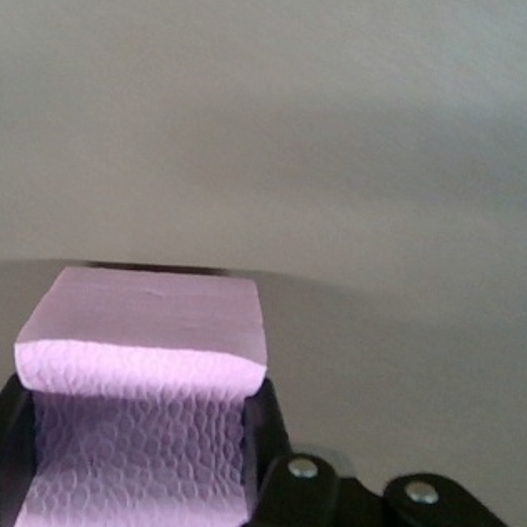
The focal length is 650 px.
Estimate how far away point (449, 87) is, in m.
0.21
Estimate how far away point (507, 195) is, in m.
0.21
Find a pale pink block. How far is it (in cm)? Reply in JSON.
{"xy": [139, 362], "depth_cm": 14.1}
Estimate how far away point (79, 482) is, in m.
0.14
